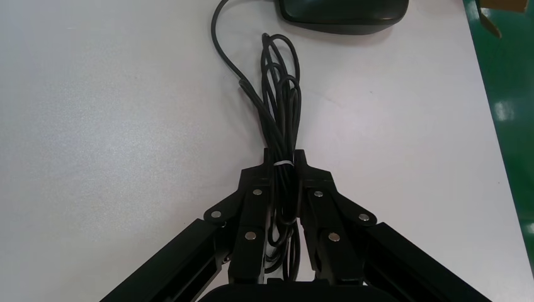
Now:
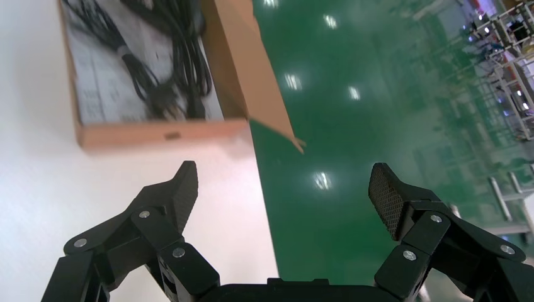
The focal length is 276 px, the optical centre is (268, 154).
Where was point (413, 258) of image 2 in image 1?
on the gripper
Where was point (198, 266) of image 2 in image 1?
on the gripper
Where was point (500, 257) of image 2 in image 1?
on the gripper
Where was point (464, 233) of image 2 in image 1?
on the gripper
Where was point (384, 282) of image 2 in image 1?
on the gripper
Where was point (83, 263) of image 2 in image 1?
on the gripper
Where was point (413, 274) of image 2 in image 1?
on the gripper
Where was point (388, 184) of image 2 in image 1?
on the gripper
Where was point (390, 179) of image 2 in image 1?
on the gripper
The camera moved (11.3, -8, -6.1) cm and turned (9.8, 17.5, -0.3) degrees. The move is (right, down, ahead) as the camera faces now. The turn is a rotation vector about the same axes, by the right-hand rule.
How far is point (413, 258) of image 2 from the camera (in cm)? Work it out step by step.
In image 1: it moves with the camera, so can't triangulate
Depth ~ 8.3 cm
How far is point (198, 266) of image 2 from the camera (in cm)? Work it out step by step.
In image 1: it moves with the camera, so can't triangulate
Depth ~ 7.9 cm
